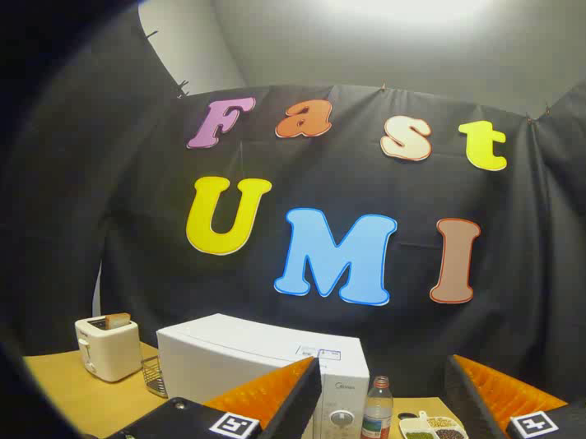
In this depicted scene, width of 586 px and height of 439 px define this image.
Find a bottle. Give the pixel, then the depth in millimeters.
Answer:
(377, 413), 344 millimeters

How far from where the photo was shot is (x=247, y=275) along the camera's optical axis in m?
0.830

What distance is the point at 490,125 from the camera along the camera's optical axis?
2.611 ft

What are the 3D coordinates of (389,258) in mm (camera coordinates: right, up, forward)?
(276, -128, 730)

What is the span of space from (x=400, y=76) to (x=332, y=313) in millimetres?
1750

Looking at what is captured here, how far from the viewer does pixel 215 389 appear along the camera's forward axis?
0.375 metres

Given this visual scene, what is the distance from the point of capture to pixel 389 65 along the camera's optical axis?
153.7cm

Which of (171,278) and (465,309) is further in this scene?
(171,278)

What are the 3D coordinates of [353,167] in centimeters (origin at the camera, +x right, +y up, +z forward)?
(18.9, 20.0, 86.2)

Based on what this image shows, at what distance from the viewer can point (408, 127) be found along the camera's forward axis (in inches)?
34.30

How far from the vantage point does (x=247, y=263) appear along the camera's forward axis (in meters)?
0.843

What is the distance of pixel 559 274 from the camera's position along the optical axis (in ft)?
1.484

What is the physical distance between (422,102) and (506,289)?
2.868 ft

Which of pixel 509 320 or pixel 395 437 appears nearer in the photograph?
pixel 395 437

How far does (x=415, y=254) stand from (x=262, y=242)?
0.470m

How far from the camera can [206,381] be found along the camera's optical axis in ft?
1.250

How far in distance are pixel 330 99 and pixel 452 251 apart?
2.717ft
